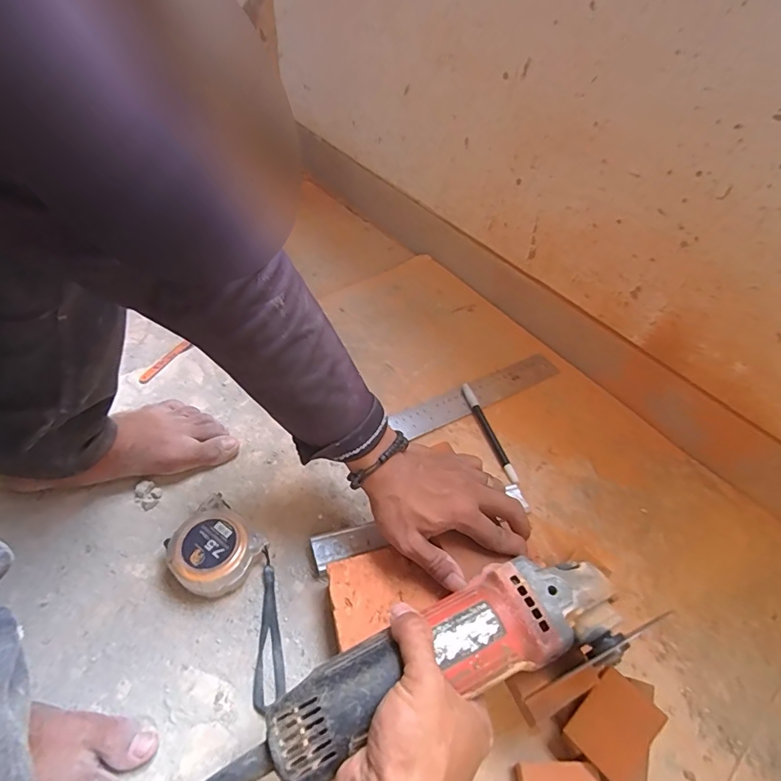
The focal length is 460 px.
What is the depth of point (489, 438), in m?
0.56
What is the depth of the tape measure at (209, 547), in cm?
43.1
